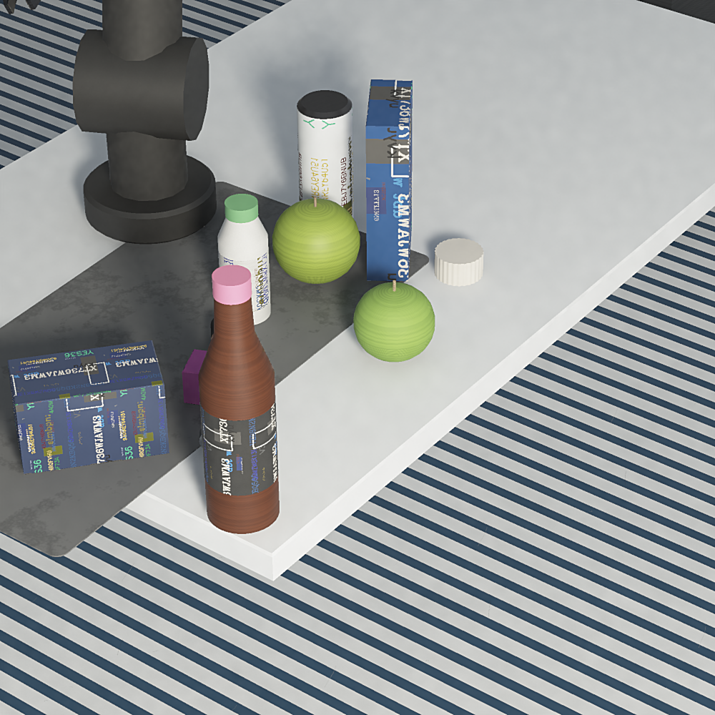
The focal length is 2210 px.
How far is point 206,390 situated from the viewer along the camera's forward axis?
5.648ft

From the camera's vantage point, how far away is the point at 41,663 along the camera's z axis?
2.570m

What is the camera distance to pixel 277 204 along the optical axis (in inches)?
87.07

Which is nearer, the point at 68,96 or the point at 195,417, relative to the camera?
the point at 195,417

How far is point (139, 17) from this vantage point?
206.0 centimetres

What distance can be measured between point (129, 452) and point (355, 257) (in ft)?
1.092

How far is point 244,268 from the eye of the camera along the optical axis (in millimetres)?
1692

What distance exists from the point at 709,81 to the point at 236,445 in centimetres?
91.0

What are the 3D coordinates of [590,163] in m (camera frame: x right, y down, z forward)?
(0.241, -0.200, 2.275)

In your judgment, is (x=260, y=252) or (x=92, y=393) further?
(x=260, y=252)

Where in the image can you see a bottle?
[238, 413]

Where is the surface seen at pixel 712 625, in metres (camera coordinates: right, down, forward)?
(0.420, 0.318, 2.612)

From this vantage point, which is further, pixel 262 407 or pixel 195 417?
pixel 195 417

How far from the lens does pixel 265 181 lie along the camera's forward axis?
88.66 inches

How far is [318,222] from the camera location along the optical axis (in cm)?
204.7

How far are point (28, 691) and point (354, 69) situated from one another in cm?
80.0

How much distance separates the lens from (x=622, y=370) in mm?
3039

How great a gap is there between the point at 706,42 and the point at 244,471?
0.990 meters

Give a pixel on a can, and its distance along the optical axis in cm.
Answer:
(325, 147), 210.7 cm
